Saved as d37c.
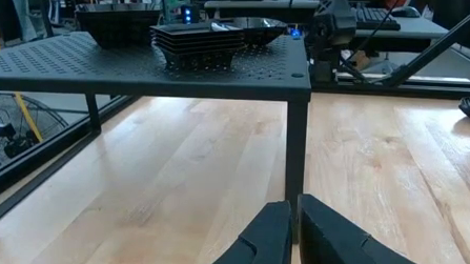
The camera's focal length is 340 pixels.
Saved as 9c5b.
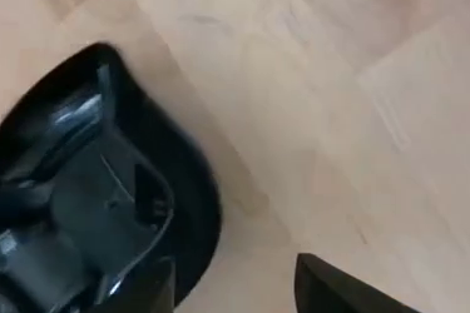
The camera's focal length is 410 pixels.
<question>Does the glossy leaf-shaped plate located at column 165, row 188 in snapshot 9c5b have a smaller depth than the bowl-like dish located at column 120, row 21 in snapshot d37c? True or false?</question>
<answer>True.</answer>
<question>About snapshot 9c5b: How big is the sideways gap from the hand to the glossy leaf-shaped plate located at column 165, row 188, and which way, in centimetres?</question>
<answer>left by 2.1</answer>
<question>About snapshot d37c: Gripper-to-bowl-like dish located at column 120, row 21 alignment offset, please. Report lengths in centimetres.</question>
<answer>left by 15.8 and up by 5.8</answer>
